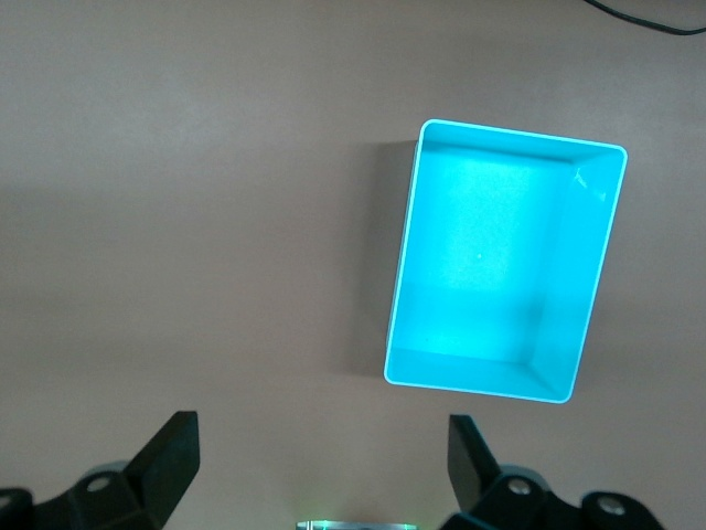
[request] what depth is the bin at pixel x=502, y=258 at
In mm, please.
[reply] Maybe 615mm.
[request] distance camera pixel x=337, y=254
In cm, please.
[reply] About 61.0cm.
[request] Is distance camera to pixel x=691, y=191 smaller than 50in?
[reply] yes
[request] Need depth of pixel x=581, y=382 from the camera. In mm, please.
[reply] Pixel x=581, y=382 sits about 646mm away.
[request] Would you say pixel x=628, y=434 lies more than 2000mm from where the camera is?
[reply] no
